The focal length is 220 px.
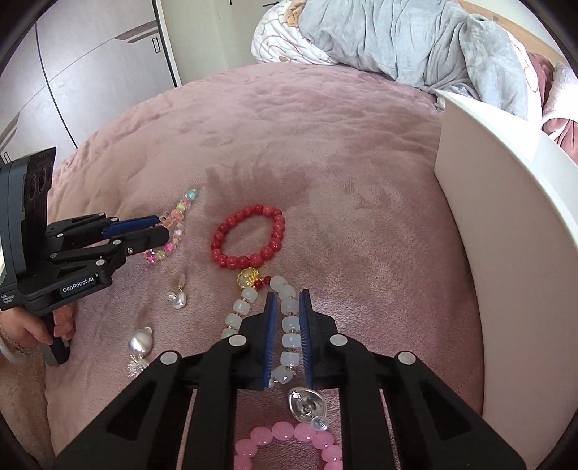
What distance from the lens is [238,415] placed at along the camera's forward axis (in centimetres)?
9.5

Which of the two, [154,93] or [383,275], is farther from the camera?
[154,93]

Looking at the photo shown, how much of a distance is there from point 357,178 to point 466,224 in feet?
0.38

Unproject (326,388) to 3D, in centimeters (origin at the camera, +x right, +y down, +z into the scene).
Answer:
(1.3, 5.2, 6.5)

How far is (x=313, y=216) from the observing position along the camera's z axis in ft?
0.60

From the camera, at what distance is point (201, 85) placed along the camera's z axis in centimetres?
51.1

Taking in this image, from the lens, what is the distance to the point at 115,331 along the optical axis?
0.437ft

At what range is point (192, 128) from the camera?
0.36m

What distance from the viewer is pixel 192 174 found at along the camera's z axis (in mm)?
255

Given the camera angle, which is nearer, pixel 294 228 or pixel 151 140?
pixel 294 228

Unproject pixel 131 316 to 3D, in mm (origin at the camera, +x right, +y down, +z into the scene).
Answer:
(-131, 63, 143)

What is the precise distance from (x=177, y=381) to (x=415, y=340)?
128mm

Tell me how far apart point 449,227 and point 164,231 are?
0.823ft

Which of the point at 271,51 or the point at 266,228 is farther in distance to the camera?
the point at 271,51

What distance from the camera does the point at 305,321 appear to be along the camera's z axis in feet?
0.31

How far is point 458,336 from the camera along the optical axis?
10.5 centimetres

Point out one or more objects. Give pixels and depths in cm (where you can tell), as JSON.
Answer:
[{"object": "white open box", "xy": [506, 231]}, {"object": "pink bead bracelet", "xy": [289, 440]}, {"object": "silver clip", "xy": [305, 401], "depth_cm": 9.4}, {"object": "silver ball charm", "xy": [140, 342], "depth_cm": 12.0}, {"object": "white bead bracelet", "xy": [240, 306]}]

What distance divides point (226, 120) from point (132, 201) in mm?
237
